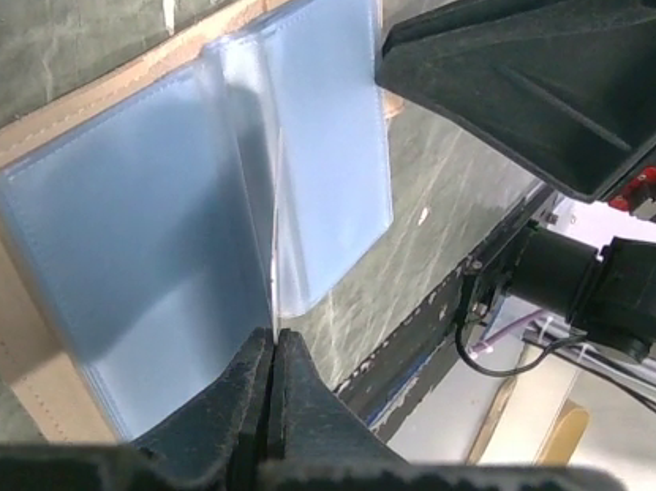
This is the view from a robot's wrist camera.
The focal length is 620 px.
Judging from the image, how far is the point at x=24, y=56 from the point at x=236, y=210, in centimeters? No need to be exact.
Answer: Roughly 7 centimeters in a straight line.
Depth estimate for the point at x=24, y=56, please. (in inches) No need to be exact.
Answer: It's about 4 inches away.
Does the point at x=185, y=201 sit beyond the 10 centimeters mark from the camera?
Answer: yes
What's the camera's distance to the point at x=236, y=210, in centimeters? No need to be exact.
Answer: That's 17 centimeters.
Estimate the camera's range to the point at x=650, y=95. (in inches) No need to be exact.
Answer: Somewhere near 7 inches.
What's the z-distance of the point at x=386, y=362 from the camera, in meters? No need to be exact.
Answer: The camera is 0.37 meters from the point at x=386, y=362.
